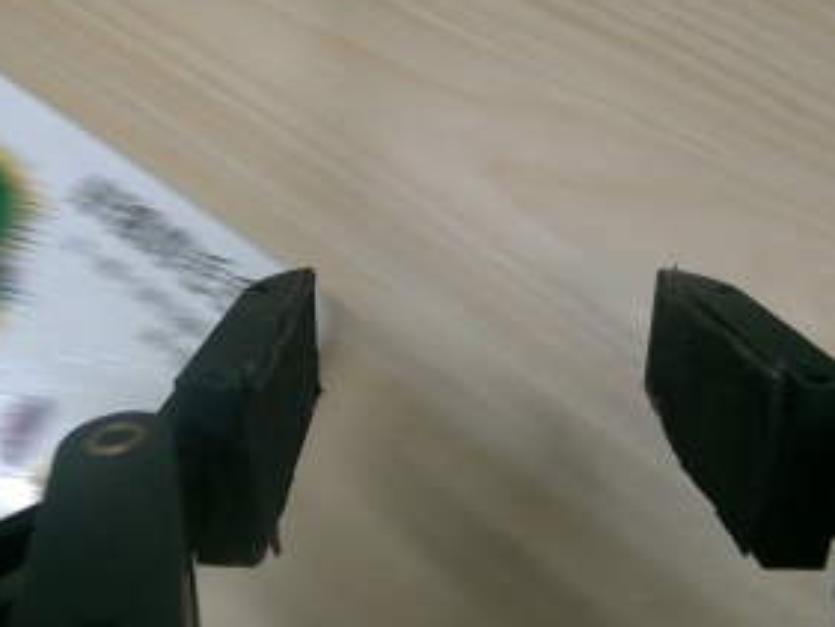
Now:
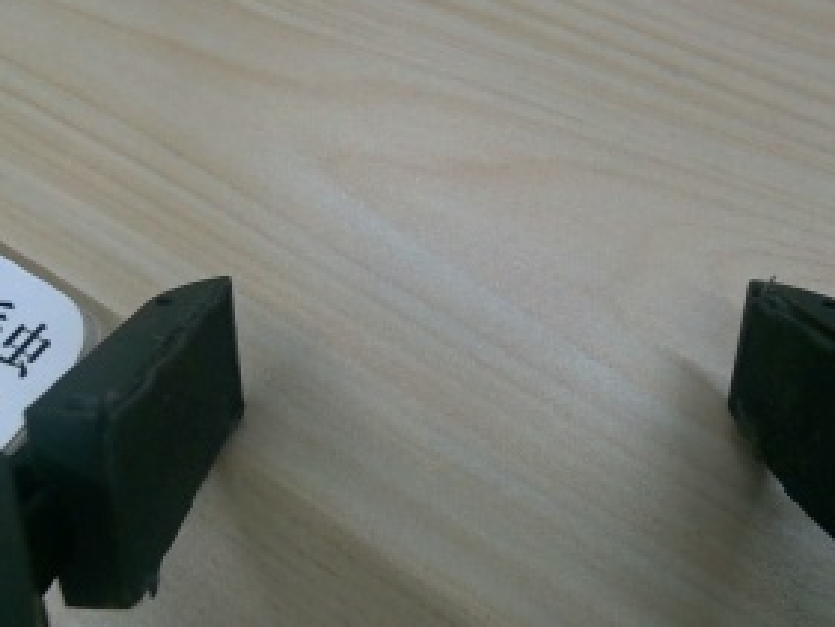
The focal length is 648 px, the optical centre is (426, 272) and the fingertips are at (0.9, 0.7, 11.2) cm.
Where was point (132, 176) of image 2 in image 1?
[325, 170]
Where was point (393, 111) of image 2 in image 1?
[546, 126]
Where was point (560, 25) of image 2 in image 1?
[690, 53]
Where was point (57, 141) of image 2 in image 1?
[255, 131]
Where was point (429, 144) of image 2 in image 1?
[576, 159]
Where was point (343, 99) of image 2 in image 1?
[503, 111]
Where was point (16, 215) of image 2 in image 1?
[223, 197]
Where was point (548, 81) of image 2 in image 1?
[678, 107]
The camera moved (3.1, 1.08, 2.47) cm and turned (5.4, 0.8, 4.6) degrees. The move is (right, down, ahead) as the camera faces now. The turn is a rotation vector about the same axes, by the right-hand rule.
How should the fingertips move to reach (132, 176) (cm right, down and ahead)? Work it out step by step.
Same point in image 1: (325, 170)
Lens distortion: small
Without the rotation = (325, 170) rotated by (-5.4, -0.8, -4.6) degrees = (311, 240)
Shift in x = 311 - 132 = 179 px
Pixels from centre = 311 - 426 = -115 px
Depth = (focal length * move right - pixels from centre * move ahead) / shift = (648 * 3.1 - (-115) * 2.47) / 179 = (2008.8 - (-284.05)) / 179 = 2292.85 / 179 = 12.8 cm
Right of the camera = (x - centre x) * depth / focal length = (132 - 426) * 12.8 / 648 = -5.8 cm
Down from the camera = (y - centre y) * depth / focal length = (176 - 272) * 12.8 / 648 = -1.9 cm
From the fingertips = (right, down, depth) - fingertips = (-5.8, -1.9, 12.8) - (0.9, 0.7, 11.2) = (-6.7, -2.6, 1.6) cm
Between the fingers? no
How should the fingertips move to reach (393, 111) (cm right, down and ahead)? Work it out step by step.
Same point in image 1: (546, 126)
Lens distortion: small
Without the rotation = (546, 126) rotated by (-5.4, -0.8, -4.6) degrees = (525, 181)
Shift in x = 525 - 393 = 132 px
Pixels from centre = 525 - 426 = 99 px
Depth = (focal length * move right - pixels from centre * move ahead) / shift = (648 * 3.1 - 99 * 2.47) / 132 = (2008.8 - 244.53) / 132 = 1764.27 / 132 = 13.4 cm
Right of the camera = (x - centre x) * depth / focal length = (393 - 426) * 13.4 / 648 = -0.7 cm
Down from the camera = (y - centre y) * depth / focal length = (111 - 272) * 13.4 / 648 = -3.3 cm
From the fingertips = (right, down, depth) - fingertips = (-0.7, -3.3, 13.4) - (0.9, 0.7, 11.2) = (-1.6, -4.0, 2.2) cm
Between the fingers? no
